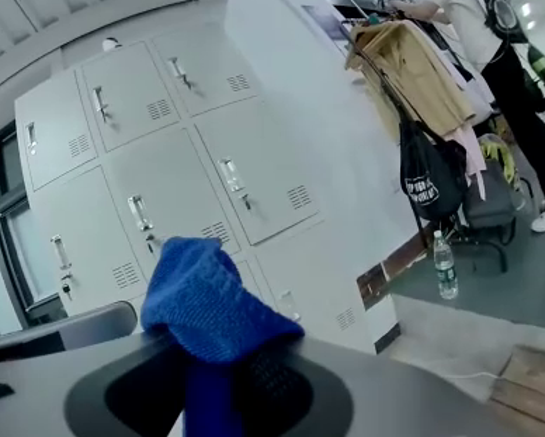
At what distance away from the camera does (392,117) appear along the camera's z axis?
4.426ft

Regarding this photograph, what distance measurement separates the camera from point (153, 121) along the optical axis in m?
0.567

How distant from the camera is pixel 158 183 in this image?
0.551 meters

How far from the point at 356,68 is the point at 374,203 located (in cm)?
91.9

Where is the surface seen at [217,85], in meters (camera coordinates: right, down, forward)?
(-0.169, -0.468, 0.657)

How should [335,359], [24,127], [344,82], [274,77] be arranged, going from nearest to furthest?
[335,359]
[24,127]
[274,77]
[344,82]

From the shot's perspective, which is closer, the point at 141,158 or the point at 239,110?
the point at 141,158

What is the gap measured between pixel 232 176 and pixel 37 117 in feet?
2.480

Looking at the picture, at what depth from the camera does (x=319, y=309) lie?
27.00 inches

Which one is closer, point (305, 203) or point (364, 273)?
point (305, 203)

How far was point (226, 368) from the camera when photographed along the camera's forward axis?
0.080 metres

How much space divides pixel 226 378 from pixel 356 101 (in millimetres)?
1828

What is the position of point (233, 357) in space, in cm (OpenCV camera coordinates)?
(-1.2, 5.3, 7.1)

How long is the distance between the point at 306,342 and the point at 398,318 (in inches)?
57.99

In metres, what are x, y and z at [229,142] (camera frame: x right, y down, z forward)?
(-0.127, -0.242, 0.644)

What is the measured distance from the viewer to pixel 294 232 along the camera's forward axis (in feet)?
2.236

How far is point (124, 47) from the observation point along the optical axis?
554mm

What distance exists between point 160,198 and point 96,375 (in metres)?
0.585

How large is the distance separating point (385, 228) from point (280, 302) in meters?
1.095

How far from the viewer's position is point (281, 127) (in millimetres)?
715

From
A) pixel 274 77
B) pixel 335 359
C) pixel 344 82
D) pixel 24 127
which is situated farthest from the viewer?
pixel 344 82

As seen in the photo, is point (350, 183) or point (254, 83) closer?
point (254, 83)

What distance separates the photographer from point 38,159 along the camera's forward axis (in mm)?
412
